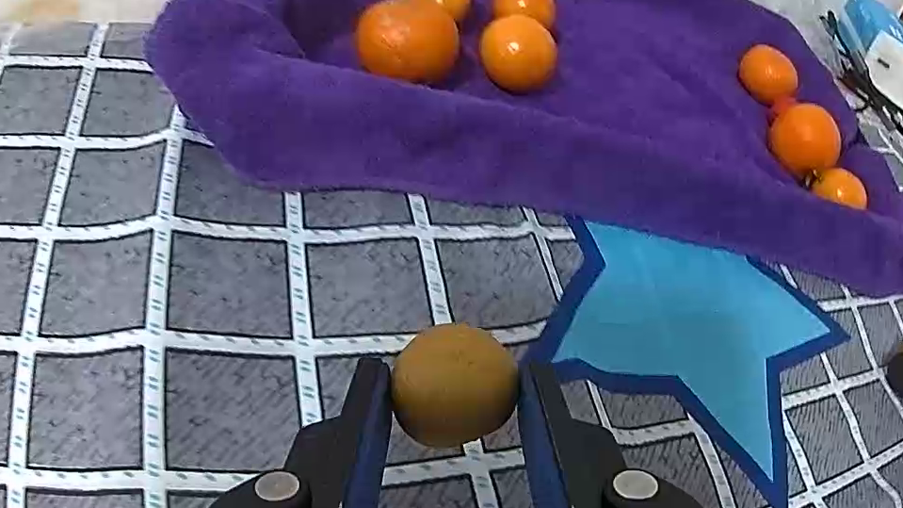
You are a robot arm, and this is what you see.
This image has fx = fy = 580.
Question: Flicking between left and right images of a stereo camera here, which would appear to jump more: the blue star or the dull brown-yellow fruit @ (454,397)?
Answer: the dull brown-yellow fruit

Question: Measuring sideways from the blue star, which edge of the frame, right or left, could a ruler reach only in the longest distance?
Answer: left

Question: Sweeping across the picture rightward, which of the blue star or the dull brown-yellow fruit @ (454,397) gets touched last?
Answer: the blue star

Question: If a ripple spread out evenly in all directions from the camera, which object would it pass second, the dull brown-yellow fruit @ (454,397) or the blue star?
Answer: the blue star

